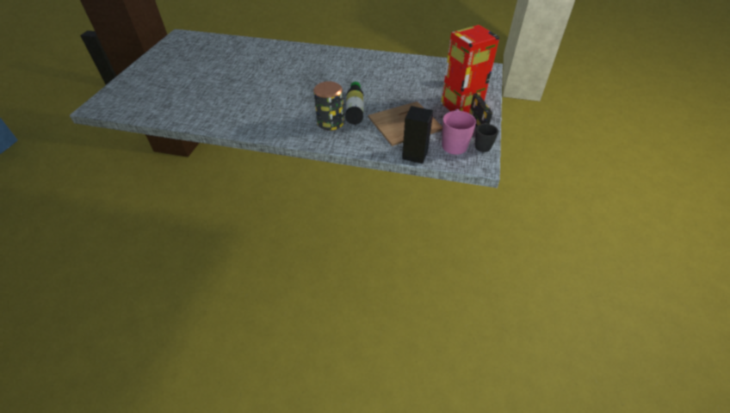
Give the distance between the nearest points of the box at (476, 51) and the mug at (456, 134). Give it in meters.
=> 0.05 m
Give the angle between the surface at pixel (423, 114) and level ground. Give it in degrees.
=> 0 degrees
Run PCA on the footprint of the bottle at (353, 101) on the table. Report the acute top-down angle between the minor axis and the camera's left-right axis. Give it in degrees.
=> 1 degree
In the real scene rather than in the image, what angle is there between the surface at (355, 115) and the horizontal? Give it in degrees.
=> 89 degrees
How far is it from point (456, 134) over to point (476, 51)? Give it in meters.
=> 0.22 m
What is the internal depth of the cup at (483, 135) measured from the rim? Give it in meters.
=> 0.05 m
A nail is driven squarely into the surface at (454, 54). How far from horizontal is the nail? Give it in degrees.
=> 0 degrees
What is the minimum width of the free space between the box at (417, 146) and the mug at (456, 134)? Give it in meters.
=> 0.03 m
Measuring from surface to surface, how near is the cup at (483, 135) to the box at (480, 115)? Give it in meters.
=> 0.02 m
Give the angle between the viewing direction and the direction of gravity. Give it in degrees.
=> 43 degrees
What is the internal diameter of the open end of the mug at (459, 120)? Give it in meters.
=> 0.08 m
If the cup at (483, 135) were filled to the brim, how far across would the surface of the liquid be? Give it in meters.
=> 0.05 m
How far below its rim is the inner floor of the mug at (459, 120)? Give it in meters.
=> 0.08 m
